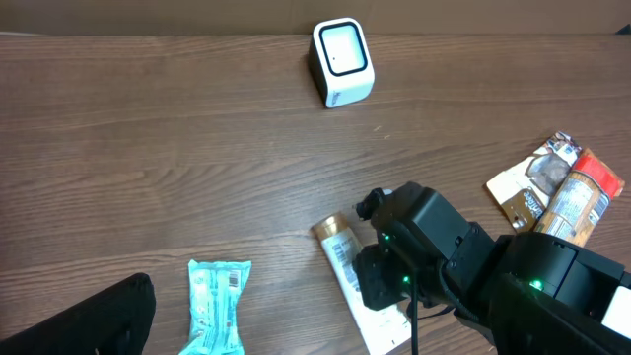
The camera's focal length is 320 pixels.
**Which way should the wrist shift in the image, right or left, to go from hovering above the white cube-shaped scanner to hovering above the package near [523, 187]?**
Right.

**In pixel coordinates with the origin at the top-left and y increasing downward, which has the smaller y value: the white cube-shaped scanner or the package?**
The white cube-shaped scanner.

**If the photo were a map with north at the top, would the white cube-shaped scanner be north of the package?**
Yes.

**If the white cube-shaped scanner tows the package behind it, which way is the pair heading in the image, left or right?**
Left.

